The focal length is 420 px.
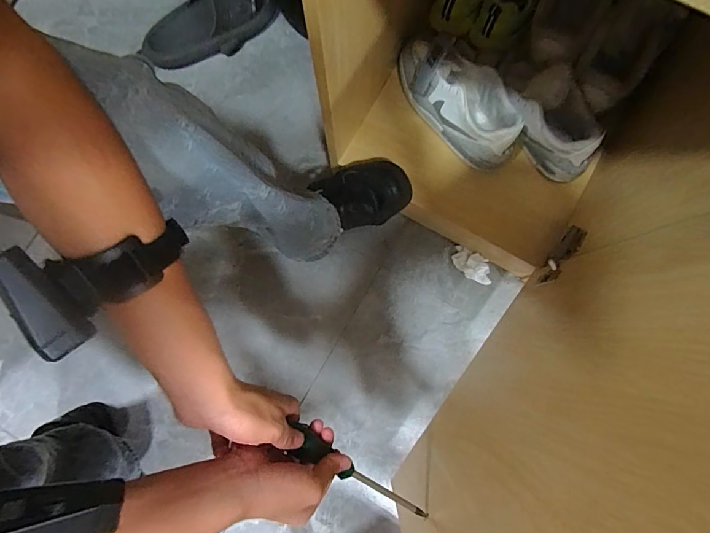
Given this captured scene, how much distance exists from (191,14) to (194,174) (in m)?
0.60

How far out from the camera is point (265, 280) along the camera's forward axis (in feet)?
2.52

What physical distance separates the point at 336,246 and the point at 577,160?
411 millimetres

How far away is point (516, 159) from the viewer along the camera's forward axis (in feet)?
2.30

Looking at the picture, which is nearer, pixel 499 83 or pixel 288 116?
pixel 499 83

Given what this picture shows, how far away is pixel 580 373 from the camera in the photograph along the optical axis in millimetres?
360

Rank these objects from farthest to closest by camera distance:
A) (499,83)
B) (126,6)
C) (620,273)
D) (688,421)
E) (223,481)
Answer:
(126,6), (499,83), (620,273), (223,481), (688,421)

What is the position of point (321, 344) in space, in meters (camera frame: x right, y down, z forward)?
(-0.060, 0.140, 0.750)

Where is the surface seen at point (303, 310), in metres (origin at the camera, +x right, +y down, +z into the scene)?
(-0.094, 0.080, 0.763)

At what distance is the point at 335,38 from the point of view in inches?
17.20

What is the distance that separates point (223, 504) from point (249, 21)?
2.740ft

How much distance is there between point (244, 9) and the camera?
80.3cm

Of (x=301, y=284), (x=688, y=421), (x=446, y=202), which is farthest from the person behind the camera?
(x=301, y=284)

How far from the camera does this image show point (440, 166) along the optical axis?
70.2 centimetres

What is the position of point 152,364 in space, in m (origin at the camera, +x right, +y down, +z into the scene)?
(-0.149, 0.072, 0.306)

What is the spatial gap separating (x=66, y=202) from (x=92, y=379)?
0.63 metres

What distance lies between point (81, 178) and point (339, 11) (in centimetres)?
30.2

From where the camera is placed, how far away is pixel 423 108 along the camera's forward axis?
681mm

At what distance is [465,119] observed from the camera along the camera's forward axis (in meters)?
0.63

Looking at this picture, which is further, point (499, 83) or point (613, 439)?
point (499, 83)

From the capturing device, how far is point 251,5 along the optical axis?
0.80 meters

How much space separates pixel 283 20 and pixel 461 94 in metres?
0.45

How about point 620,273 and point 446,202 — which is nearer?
point 620,273
